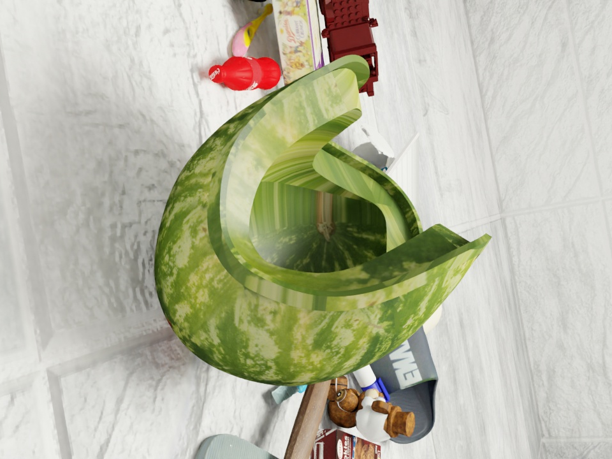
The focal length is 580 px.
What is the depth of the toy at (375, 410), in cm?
70.8
